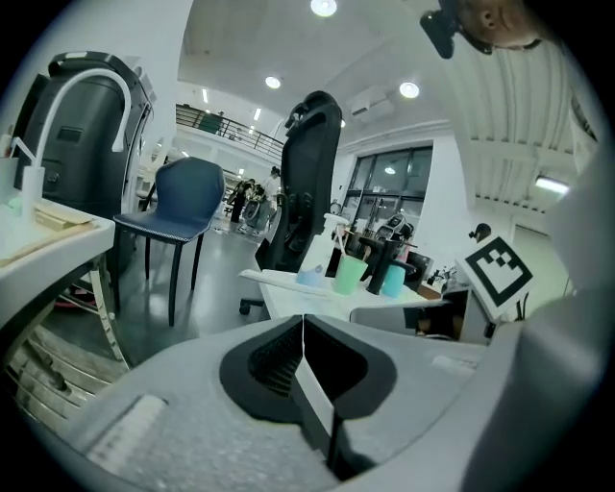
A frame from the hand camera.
The point at (185, 202) sits 0.67 m from the camera.
The distance between the camera and the point at (191, 244) comes out to 1.44 m.
Taking depth into account, the point at (359, 156) and the point at (191, 244) are 6.45 m apart.
Straight-line distance, the point at (428, 190) to the point at (320, 134): 4.30 m.
The straight-line distance between the point at (422, 159) and the point at (185, 202) is 5.70 m.
The distance between the camera and the point at (347, 202) comes out to 5.84 m.
The point at (359, 156) sits 5.31 m from the camera.
The estimated depth of the point at (320, 134) from the camera is 0.40 m.
